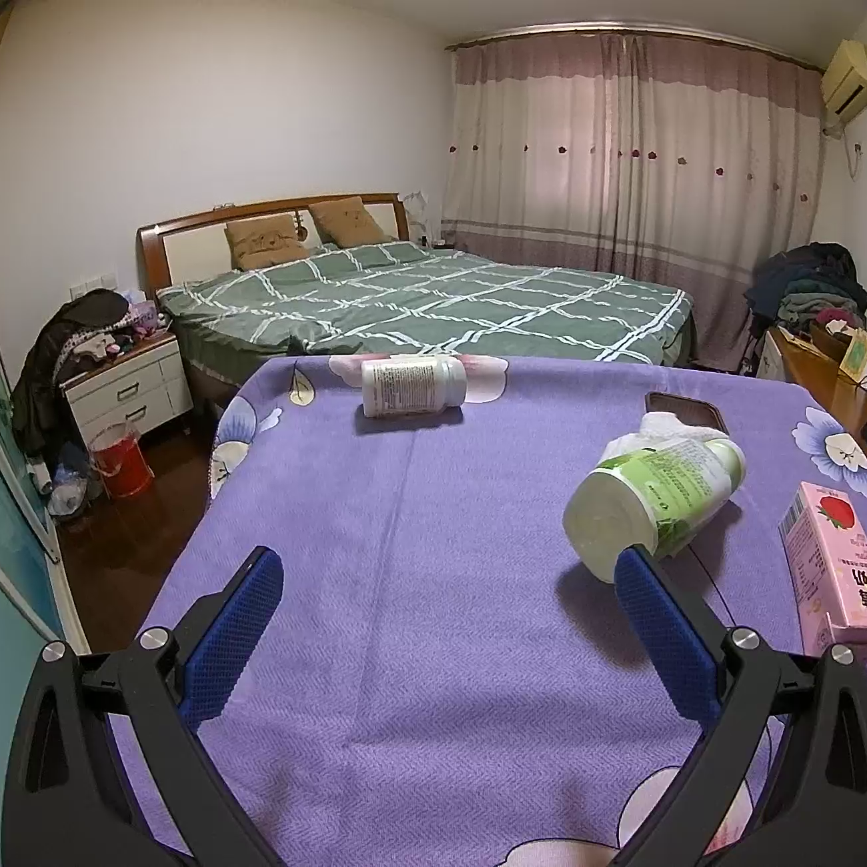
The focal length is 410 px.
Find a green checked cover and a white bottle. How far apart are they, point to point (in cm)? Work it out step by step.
Green checked cover: at (397, 296), depth ≈ 151.2 cm
White bottle: at (415, 383), depth ≈ 32.5 cm
Difference across the image ≈ 53.0 cm
Depth difference = 151.2 − 32.5 = 118.7 cm
Distance = √(difference across the image² + depth difference²) = √(53.0² + 118.7²) = 130.0 cm
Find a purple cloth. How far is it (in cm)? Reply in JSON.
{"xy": [445, 693], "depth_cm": 14.6}
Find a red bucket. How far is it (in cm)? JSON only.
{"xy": [123, 467], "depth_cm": 124.0}
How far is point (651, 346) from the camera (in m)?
1.027
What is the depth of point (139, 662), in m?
0.053
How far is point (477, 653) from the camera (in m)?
0.163
